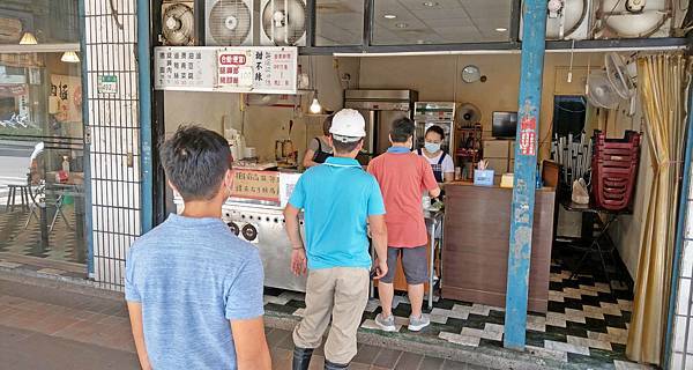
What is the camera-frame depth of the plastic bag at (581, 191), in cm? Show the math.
Edge pixels: (580, 177), (580, 205)
Actual size across the view ≈ 30.0 cm
Size in pixels = 205 - 177 = 28 px
Focal length ≈ 530 px
Distance from the camera = focal length * actual size / size in pixels = 530 * 30.0 / 28 = 567.9 cm
